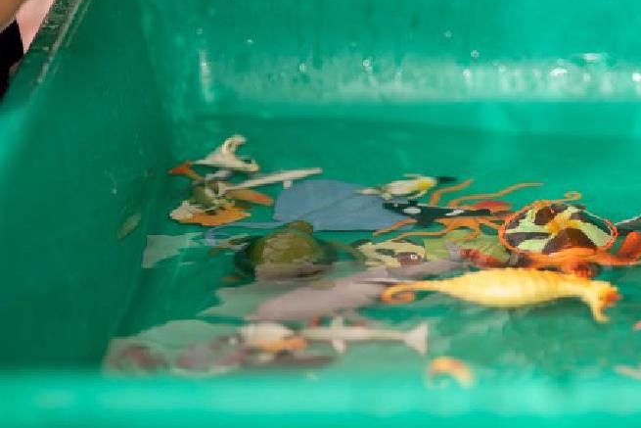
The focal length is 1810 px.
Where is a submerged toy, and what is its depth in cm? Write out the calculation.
Location: (514, 289)
Opposite edges: (387, 289), (618, 291)
Size in the image = √((618 - 387)² + (291 - 289)²) = 231 px
True size ≈ 12.1 cm
Distance = focal length · true size / size in the image = 1810 · 12.1 / 231 = 94.8 cm
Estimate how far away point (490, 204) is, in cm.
104.2
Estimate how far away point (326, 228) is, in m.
1.01
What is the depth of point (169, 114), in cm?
113.6
